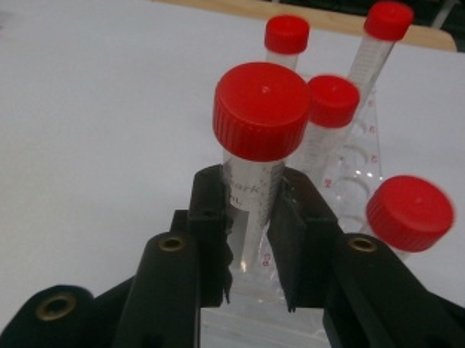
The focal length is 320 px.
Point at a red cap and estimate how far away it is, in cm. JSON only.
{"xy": [262, 92], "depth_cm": 6.6}
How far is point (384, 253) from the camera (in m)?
0.07
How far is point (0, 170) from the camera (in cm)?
25.9
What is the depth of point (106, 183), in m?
0.25
